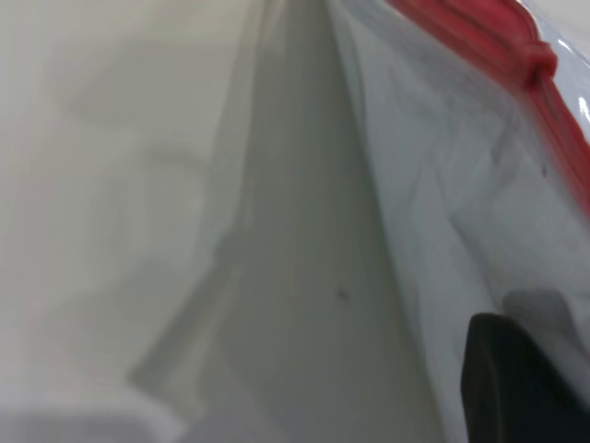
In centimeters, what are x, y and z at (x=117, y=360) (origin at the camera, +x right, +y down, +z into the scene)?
(-5.9, 4.3, 18.4)

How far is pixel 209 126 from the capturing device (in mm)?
225

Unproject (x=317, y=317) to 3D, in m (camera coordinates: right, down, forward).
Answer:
(0.006, 0.035, 0.223)

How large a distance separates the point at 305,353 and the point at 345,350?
0.017m

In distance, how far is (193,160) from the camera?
8.56 inches

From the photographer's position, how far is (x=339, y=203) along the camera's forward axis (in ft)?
0.797

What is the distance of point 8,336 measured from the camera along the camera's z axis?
0.170 m

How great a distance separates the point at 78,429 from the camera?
17.2cm

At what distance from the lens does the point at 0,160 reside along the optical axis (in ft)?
0.605

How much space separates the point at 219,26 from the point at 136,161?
0.077 meters

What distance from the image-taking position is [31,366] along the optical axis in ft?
0.559

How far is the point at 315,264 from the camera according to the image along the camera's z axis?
0.753 ft

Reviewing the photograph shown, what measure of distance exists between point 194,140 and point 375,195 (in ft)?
0.273

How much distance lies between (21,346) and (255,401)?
0.079 m

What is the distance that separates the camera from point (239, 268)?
21.3 centimetres

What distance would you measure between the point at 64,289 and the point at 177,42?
0.359 ft

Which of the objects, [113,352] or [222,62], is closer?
[113,352]

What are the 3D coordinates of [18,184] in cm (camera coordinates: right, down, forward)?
(-9.1, -1.4, 18.5)

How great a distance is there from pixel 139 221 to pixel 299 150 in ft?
0.252
